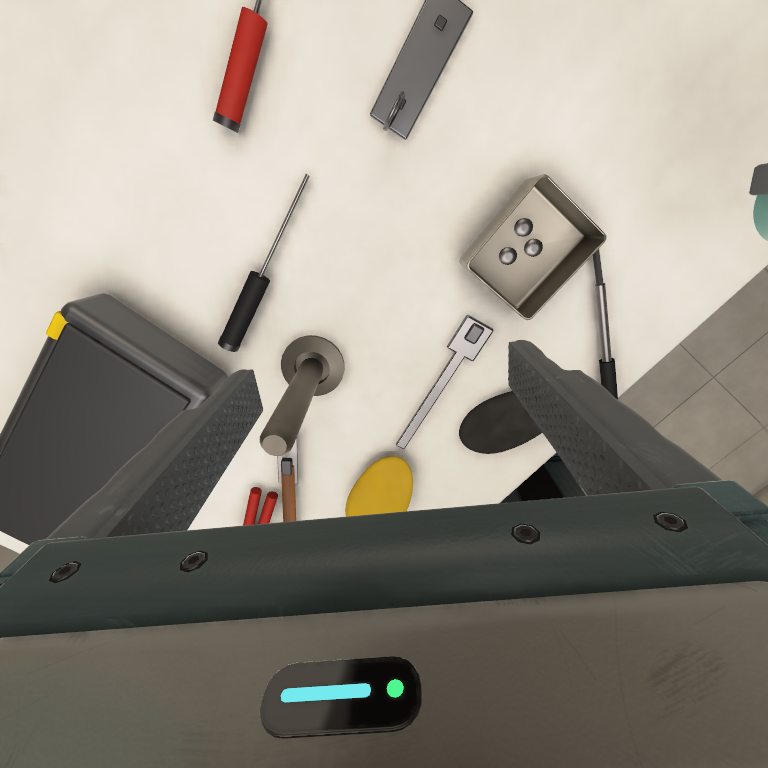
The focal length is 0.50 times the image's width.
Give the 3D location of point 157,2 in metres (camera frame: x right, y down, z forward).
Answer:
(-0.264, -0.444, 0.470)

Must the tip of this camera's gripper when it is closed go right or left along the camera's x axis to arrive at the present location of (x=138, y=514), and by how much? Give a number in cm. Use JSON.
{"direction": "left", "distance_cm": 6.6}

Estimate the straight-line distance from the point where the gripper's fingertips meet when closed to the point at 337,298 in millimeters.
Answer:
418

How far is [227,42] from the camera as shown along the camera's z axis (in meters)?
0.484

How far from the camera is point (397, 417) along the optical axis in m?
0.678

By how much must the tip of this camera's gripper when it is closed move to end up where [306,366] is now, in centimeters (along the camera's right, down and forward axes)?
(-11.1, -2.2, 37.9)

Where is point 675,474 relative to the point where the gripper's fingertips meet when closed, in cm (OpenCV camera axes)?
(6.9, 2.5, -11.4)

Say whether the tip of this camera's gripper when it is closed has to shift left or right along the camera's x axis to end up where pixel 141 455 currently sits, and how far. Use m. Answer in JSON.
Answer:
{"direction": "left", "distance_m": 0.079}

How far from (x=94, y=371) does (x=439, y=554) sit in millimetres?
620

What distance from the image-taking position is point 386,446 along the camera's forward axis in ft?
2.295

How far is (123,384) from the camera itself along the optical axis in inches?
21.58

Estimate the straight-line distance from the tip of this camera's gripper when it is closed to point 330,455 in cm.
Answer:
52.3

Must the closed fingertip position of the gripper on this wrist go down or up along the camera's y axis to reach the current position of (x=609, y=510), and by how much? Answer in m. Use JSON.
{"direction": "down", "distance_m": 0.026}

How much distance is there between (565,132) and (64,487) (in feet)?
2.854

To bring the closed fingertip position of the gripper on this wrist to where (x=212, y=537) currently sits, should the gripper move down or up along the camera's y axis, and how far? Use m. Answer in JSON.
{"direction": "down", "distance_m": 0.033}

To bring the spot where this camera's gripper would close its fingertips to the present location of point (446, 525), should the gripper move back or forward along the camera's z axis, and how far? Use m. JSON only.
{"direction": "back", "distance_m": 0.135}

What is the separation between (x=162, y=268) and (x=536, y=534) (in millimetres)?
653

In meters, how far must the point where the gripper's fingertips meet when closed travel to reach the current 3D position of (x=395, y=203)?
0.421

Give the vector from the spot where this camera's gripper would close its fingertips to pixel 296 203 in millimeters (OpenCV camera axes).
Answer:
(-116, -238, 332)

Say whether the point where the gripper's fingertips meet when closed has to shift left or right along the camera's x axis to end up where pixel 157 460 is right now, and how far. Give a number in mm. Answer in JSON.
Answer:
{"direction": "left", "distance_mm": 71}
